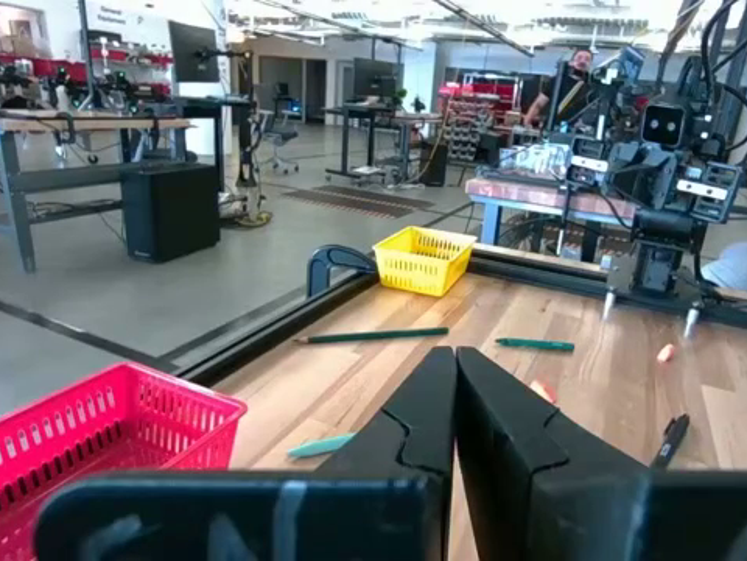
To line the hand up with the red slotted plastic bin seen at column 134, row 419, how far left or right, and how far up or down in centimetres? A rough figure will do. 21 centimetres to the left and 16 centimetres down.
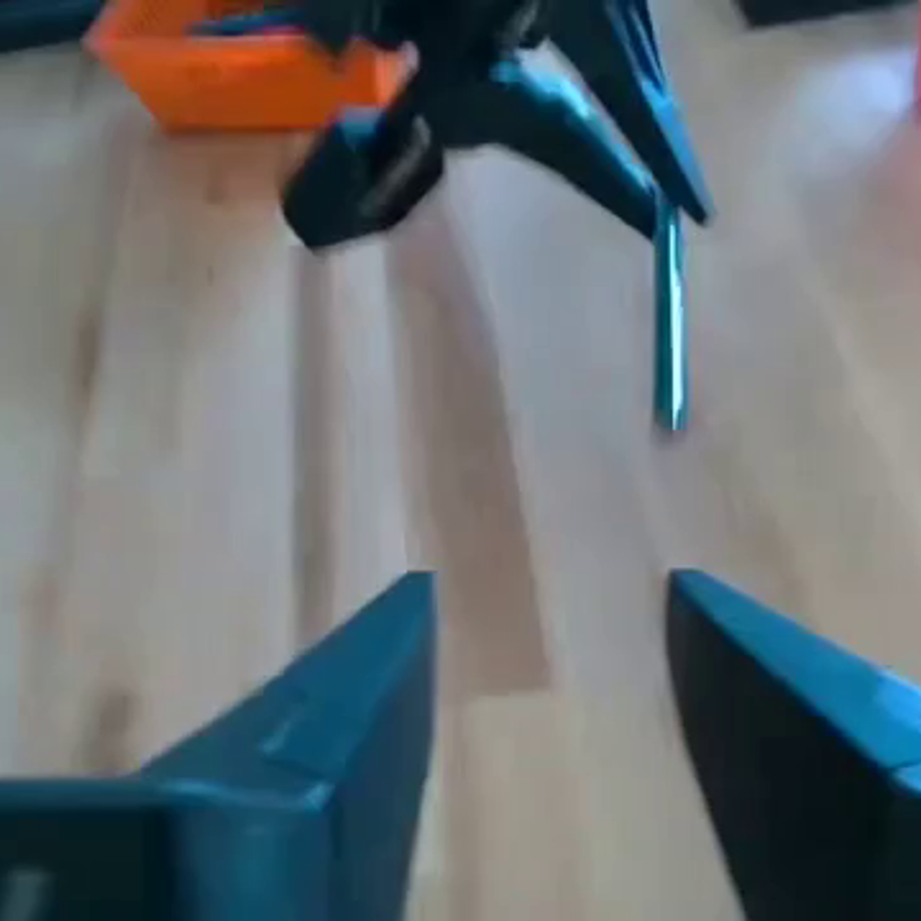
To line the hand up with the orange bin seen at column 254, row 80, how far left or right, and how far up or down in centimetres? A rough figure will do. 13 centimetres to the left and 9 centimetres up.
